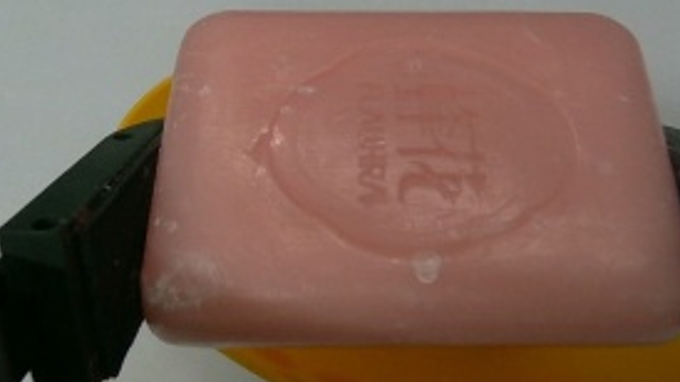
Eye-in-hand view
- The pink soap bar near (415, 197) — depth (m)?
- about 0.074 metres
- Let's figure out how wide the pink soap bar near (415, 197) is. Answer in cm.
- about 5.0 centimetres
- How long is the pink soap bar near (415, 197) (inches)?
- about 2.9 inches
